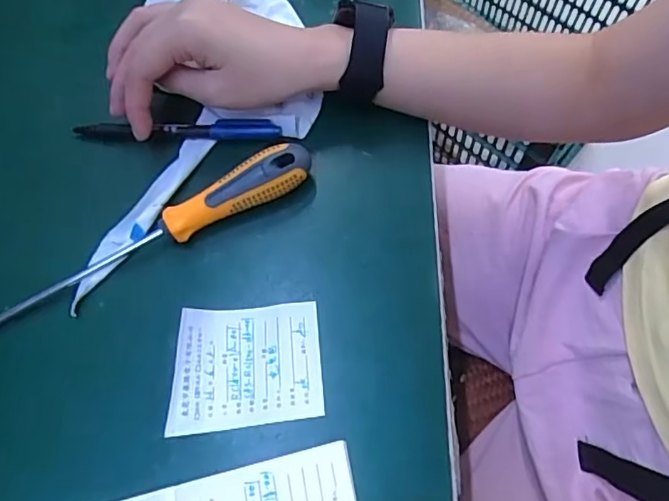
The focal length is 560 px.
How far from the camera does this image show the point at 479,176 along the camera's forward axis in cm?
55.8

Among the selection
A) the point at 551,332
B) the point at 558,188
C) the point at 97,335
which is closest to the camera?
the point at 97,335

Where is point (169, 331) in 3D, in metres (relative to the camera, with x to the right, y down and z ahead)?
(-0.093, 0.045, 0.347)

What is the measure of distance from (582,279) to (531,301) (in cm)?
4.5

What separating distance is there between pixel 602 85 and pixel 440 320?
19.3 cm

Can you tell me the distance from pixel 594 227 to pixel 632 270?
55 mm

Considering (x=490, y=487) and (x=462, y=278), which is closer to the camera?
(x=490, y=487)

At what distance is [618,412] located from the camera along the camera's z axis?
40.1cm

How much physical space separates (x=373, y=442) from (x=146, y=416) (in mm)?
127

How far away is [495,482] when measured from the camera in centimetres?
47.4

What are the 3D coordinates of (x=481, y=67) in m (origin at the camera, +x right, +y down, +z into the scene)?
(0.102, -0.126, 0.364)

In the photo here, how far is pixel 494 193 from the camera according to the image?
52.1 centimetres

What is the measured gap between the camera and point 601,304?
416 mm

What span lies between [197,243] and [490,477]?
314mm

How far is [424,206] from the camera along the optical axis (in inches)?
14.29

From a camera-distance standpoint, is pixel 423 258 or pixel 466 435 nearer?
pixel 423 258

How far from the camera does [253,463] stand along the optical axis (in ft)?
1.049

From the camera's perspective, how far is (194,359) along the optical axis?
33.1 cm

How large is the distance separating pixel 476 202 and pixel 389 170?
0.181 m

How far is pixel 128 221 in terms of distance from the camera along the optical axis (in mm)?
362

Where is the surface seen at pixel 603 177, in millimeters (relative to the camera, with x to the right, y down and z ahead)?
(246, -67, 479)

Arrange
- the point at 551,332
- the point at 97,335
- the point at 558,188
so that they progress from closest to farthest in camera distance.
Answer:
the point at 97,335 → the point at 551,332 → the point at 558,188

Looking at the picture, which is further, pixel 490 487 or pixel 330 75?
pixel 490 487
